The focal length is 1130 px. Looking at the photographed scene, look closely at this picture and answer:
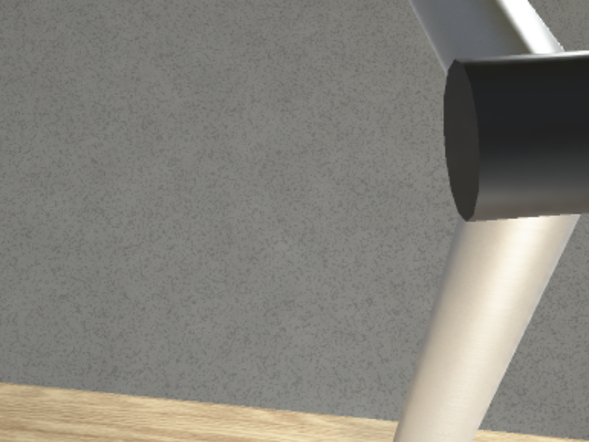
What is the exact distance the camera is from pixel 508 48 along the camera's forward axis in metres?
0.392

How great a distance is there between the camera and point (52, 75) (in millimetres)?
1908

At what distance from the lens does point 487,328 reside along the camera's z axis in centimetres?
46.9

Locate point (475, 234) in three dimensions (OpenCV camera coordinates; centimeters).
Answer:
(6.6, 0.5, 41.8)

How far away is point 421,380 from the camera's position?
1.817 ft

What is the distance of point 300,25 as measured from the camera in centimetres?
196.3

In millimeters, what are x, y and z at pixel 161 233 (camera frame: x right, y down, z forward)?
(-211, 19, 1797)

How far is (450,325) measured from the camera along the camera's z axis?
48.4cm

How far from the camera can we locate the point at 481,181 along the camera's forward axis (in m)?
0.355

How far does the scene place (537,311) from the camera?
5.781 feet

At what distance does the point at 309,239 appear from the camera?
70.85 inches

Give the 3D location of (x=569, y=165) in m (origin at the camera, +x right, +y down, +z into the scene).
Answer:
(0.086, -0.017, 0.356)
